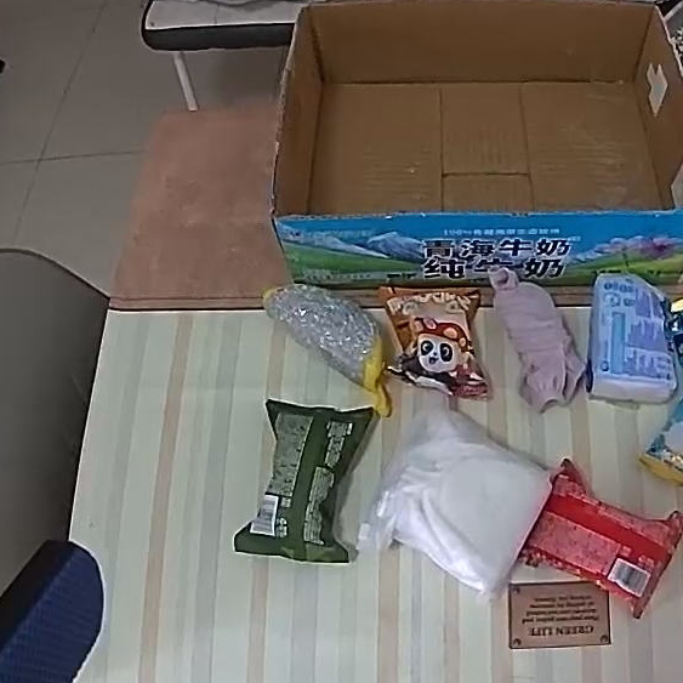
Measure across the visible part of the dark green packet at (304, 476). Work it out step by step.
Physical size ≈ 11.6 cm
Edges: (291, 558), (316, 408)
Size in pixels = √((316 - 291)² + (558 - 408)²) = 152 px
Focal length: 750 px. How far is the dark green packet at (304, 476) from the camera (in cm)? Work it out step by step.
Distance = focal length · physical size / size in pixels = 750 · 11.6 / 152 = 57.2 cm
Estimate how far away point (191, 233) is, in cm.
68.6
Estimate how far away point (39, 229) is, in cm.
161.2
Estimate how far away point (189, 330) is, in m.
0.64
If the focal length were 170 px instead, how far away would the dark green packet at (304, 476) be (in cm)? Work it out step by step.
Distance = focal length · physical size / size in pixels = 170 · 11.6 / 152 = 13.0 cm
